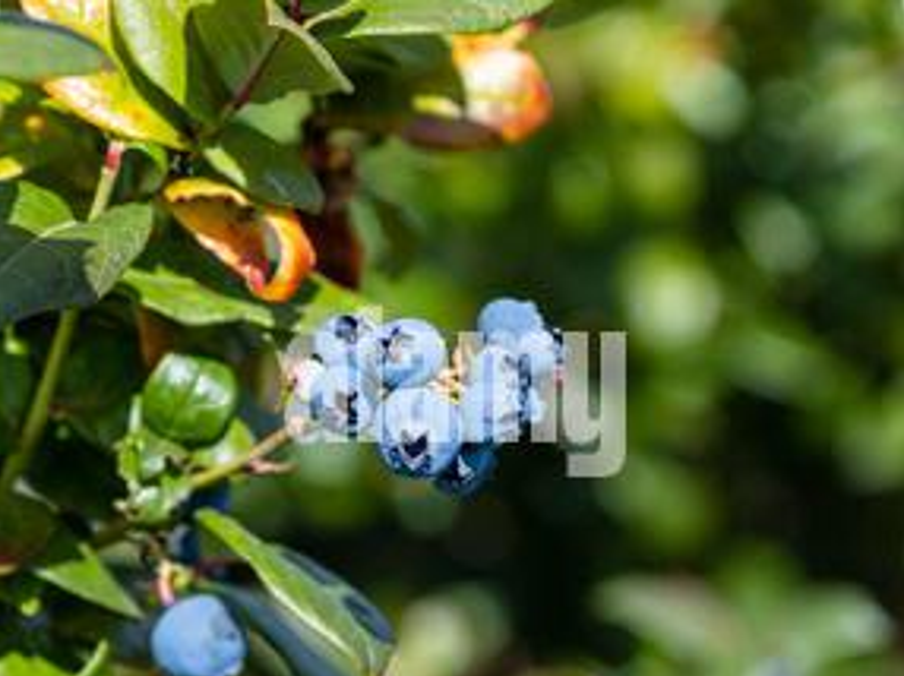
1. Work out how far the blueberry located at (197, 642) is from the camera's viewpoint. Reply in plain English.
From the lens, the blueberry located at (197, 642) is about 55.4 centimetres away.
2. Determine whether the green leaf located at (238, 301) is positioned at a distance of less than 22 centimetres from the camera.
no
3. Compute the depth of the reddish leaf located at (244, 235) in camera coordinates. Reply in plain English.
From the lens, the reddish leaf located at (244, 235) is about 53.0 centimetres away.
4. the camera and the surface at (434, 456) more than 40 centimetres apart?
yes
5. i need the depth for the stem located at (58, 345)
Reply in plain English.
Along the camera's viewing axis, the stem located at (58, 345) is 54.9 centimetres out.
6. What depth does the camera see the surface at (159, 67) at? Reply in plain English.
From the lens, the surface at (159, 67) is about 51.7 centimetres away.
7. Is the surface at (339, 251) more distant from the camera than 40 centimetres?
yes
